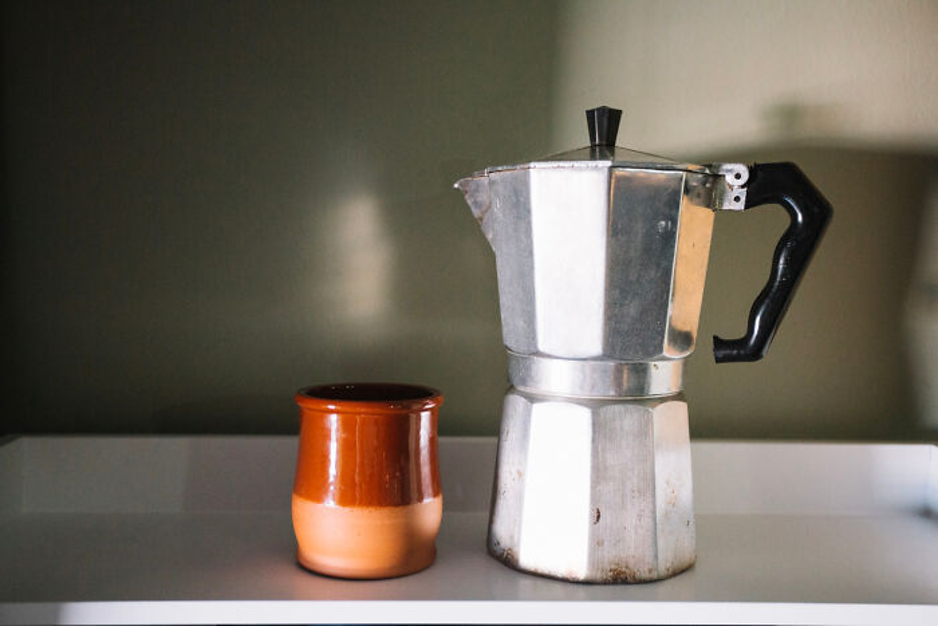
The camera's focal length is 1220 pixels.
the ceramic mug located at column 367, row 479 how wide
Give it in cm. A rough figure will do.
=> 7 centimetres
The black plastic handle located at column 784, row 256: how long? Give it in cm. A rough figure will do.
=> 10 centimetres
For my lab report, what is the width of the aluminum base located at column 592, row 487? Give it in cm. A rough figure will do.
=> 10 centimetres
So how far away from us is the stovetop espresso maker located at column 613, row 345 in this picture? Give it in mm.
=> 589 millimetres
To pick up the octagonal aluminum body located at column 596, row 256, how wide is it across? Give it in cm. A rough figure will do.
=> 11 centimetres
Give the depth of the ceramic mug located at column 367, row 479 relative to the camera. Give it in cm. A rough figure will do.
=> 59 centimetres
